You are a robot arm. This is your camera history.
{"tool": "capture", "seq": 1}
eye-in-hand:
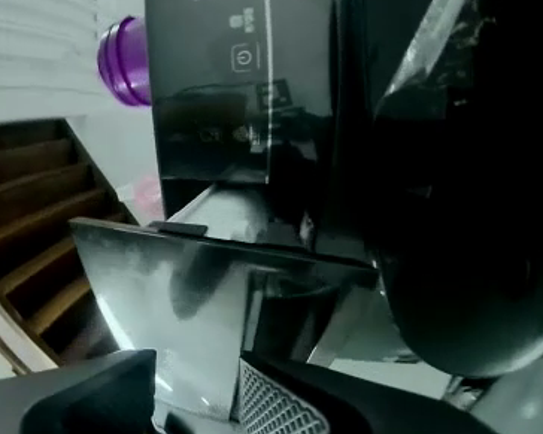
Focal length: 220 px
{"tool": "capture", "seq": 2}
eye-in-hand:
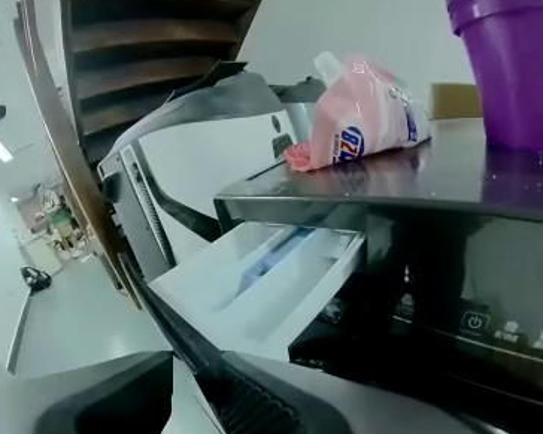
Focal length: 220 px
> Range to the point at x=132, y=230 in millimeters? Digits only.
725
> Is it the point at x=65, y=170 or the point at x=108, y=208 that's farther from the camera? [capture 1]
point at x=108, y=208
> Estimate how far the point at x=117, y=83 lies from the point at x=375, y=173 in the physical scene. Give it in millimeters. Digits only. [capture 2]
1480
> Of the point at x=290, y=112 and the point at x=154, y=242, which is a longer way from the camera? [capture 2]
point at x=290, y=112
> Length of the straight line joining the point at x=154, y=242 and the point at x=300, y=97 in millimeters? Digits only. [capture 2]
925
